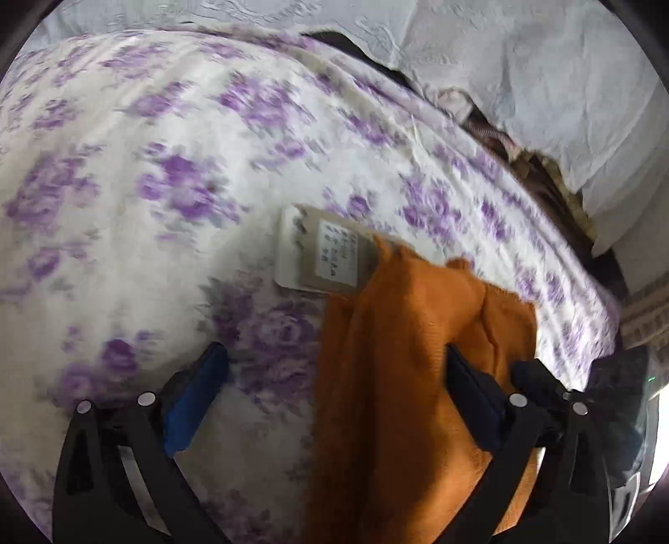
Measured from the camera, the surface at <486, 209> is 222 millimetres away.
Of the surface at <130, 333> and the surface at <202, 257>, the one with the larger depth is the surface at <202, 257>.
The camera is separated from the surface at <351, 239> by 148 millimetres.
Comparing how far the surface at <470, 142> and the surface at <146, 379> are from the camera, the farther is the surface at <470, 142>.
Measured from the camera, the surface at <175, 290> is 91 millimetres away.
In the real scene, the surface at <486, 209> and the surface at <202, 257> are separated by 253 millimetres, point to point.
